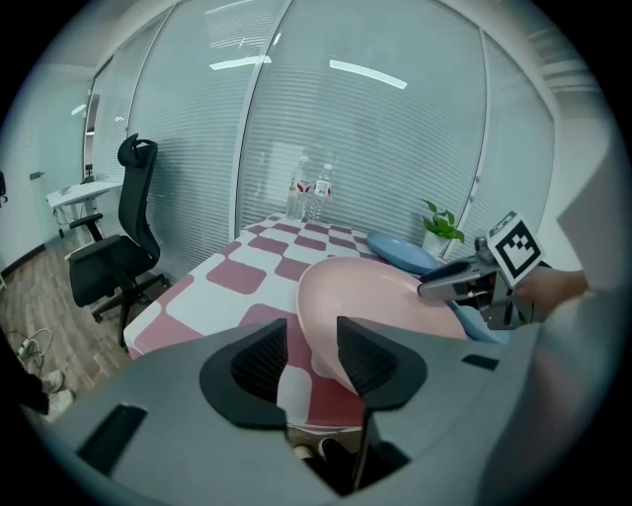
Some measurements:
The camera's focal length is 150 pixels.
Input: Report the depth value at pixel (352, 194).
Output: Roughly 599 millimeters
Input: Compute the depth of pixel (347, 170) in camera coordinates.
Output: Roughly 560 millimeters
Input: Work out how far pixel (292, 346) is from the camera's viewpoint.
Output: Roughly 136 millimeters
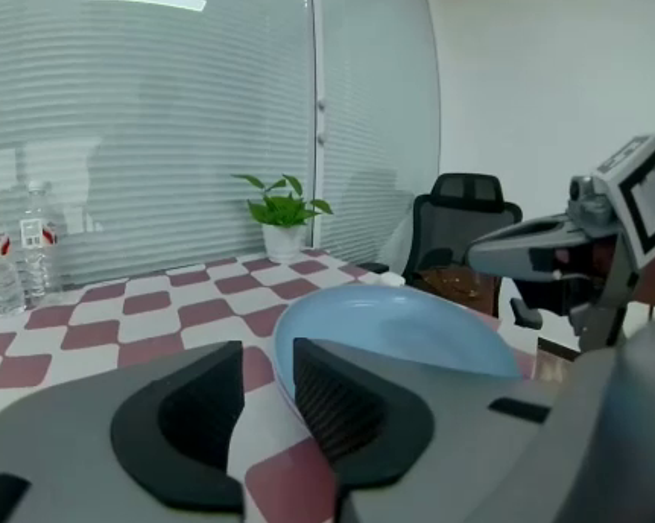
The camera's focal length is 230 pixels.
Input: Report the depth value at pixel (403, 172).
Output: Roughly 1087 millimeters
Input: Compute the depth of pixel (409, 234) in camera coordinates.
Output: Roughly 1313 millimeters
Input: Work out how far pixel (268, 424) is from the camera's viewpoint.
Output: Roughly 180 millimeters
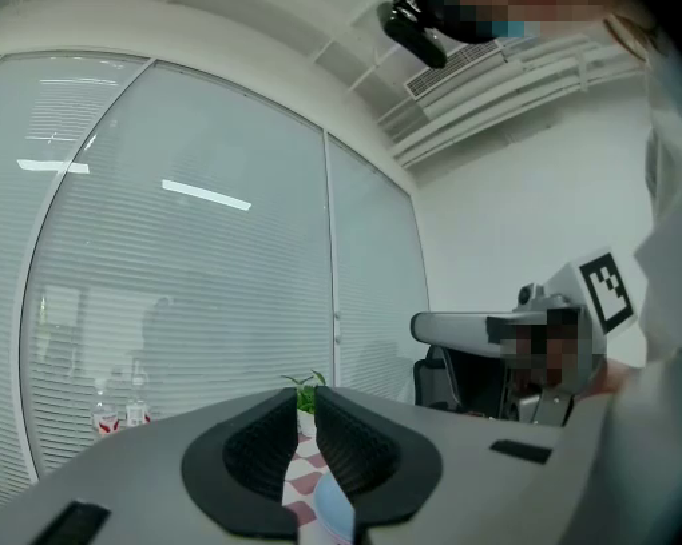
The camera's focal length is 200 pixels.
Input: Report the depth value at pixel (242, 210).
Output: Roughly 681 millimeters
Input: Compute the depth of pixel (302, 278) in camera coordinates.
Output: Roughly 808 millimeters
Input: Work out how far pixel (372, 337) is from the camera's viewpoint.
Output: Roughly 1028 millimeters
